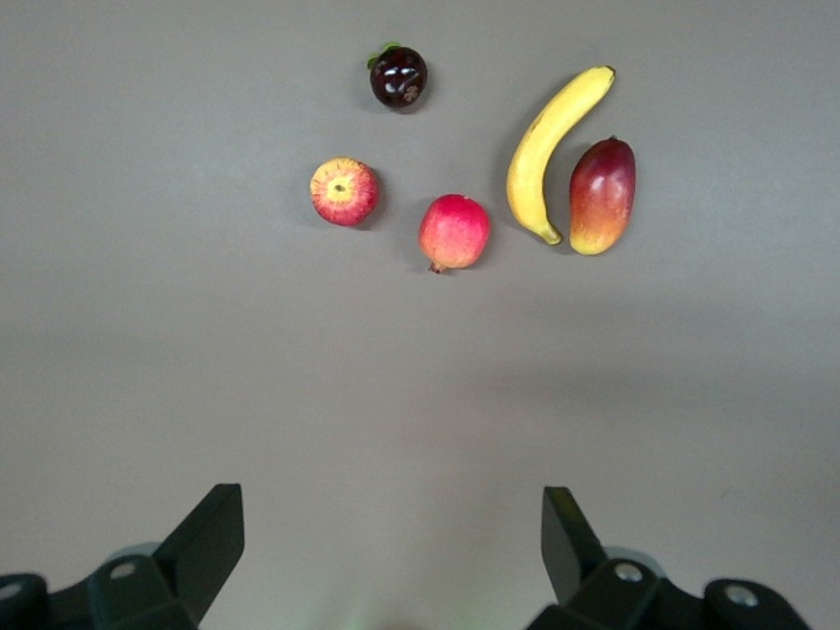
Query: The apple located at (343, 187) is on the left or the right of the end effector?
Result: Left
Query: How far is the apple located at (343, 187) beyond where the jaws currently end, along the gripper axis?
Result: 37.9 cm
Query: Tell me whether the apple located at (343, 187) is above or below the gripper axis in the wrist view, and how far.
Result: 16.8 cm up
